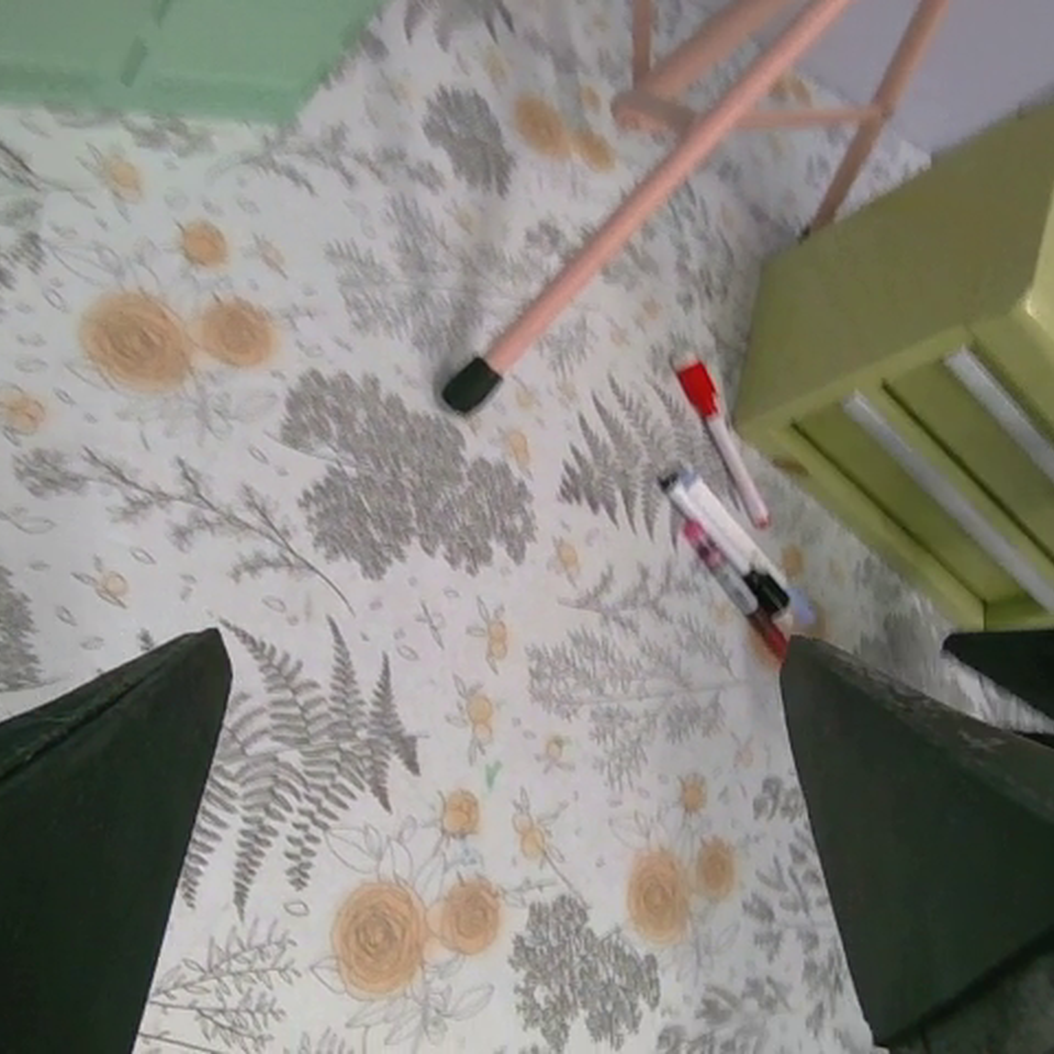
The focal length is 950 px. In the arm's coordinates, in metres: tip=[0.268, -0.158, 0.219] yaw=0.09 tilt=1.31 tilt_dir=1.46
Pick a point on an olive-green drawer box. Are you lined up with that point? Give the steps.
Olive-green drawer box: at (1004, 394)
Spot straight below the gripper: (108, 780)
Gap right in the image ≈ 0.375 m
Gap up in the image ≈ 0.212 m
Image right, in the arm's axes = (cos(yaw), sin(yaw)) = (cos(0.09), sin(0.09)) = (0.996, 0.090)
Image up, in the arm's axes = (-sin(yaw), cos(yaw)) = (-0.090, 0.996)
Move = gap right * image right + gap up * image up = 0.375 * (0.996, 0.090) + 0.212 * (-0.090, 0.996) = (0.354, 0.245) m
New position = tip + move = (0.268, -0.158) + (0.354, 0.245) = (0.622, 0.087) m
Length of the move = sqrt(0.354^2 + 0.245^2) = 0.431 m
Lined up (within 0.02 m)? 0.431 >= 0.02, so no
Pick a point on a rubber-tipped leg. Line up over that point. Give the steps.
Rubber-tipped leg: at (473, 383)
Spot straight below the gripper: (108, 780)
Gap right in the image ≈ 0.124 m
Gap up in the image ≈ 0.182 m
Image right, in the arm's axes = (cos(yaw), sin(yaw)) = (cos(0.09), sin(0.09)) = (0.996, 0.090)
Image up, in the arm's axes = (-sin(yaw), cos(yaw)) = (-0.090, 0.996)
Move = gap right * image right + gap up * image up = 0.124 * (0.996, 0.090) + 0.182 * (-0.090, 0.996) = (0.107, 0.192) m
New position = tip + move = (0.268, -0.158) + (0.107, 0.192) = (0.375, 0.034) m
Length of the move = sqrt(0.107^2 + 0.192^2) = 0.220 m
Lined up already (within 0.02 m)? 0.220 >= 0.02, so no
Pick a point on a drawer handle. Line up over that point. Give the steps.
Drawer handle: at (861, 411)
Spot straight below the gripper: (108, 780)
Gap right in the image ≈ 0.351 m
Gap up in the image ≈ 0.222 m
Image right, in the arm's axes = (cos(yaw), sin(yaw)) = (cos(0.09), sin(0.09)) = (0.996, 0.090)
Image up, in the arm's axes = (-sin(yaw), cos(yaw)) = (-0.090, 0.996)
Move = gap right * image right + gap up * image up = 0.351 * (0.996, 0.090) + 0.222 * (-0.090, 0.996) = (0.330, 0.253) m
New position = tip + move = (0.268, -0.158) + (0.330, 0.253) = (0.598, 0.095) m
Length of the move = sqrt(0.330^2 + 0.253^2) = 0.416 m
Lined up already (within 0.02 m)? 0.416 >= 0.02, so no
